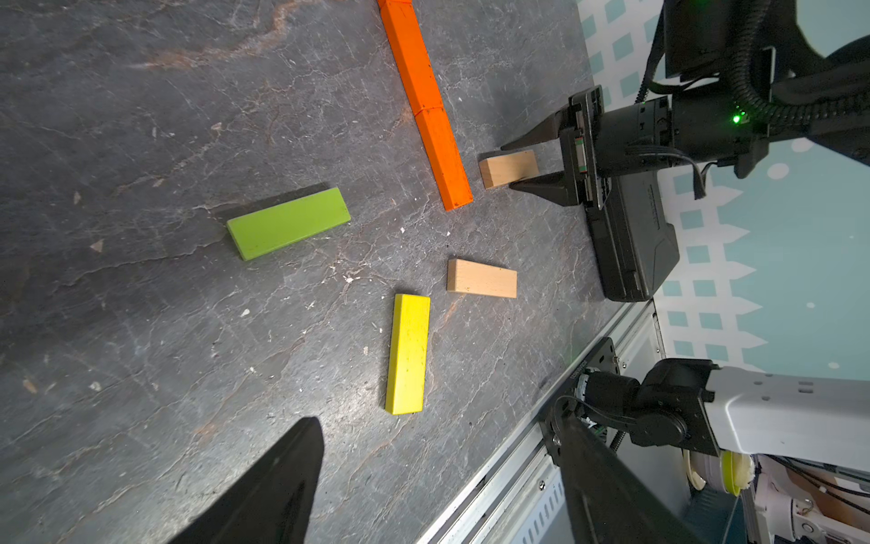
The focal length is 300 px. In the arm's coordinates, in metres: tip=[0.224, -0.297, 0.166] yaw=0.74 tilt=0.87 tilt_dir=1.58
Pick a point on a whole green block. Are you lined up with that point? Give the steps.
Whole green block: at (288, 222)
Where the gripper would land, going straight down: (305, 366)
Error right in the picture ~ -0.020 m
Error up in the picture ~ 0.091 m
Picture right, in the arm's axes = (cos(yaw), sin(yaw)) = (cos(0.74), sin(0.74)) = (0.738, 0.674)
Picture up, in the arm's axes = (-sin(yaw), cos(yaw)) = (-0.674, 0.738)
Move = error right * picture right + error up * picture up = -0.020 * (0.738, 0.674) + 0.091 * (-0.674, 0.738) = (-0.076, 0.054) m
New position = tip + move = (0.224, -0.297) + (-0.076, 0.054) = (0.148, -0.243) m
Length of the move = sqrt((-0.076)**2 + 0.054**2) = 0.093 m
Lined up (within 0.02 m)? 0.093 >= 0.02, so no
